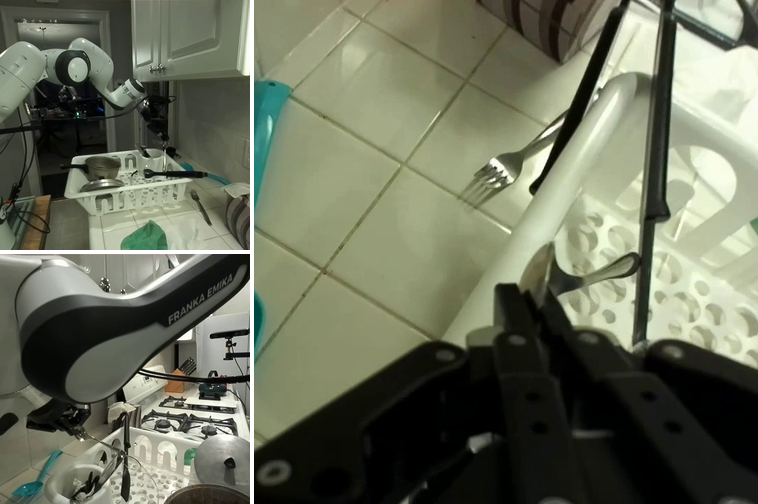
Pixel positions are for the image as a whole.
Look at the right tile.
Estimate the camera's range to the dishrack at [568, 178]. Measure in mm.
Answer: 307mm.
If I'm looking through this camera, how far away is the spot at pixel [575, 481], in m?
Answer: 0.076m.
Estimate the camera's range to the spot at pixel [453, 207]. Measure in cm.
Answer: 40.3cm.
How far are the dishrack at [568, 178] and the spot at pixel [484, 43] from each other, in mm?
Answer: 245mm.
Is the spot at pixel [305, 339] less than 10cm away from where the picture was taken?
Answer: No.
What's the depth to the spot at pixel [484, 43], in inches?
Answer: 19.2in.
